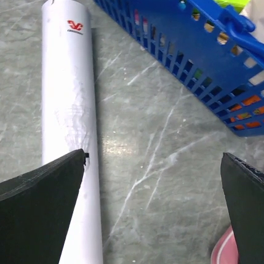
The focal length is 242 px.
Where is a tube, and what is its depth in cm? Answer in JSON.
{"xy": [66, 102], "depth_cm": 29.1}
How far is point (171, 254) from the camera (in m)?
0.327
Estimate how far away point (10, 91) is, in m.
0.346
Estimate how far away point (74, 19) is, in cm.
31.8
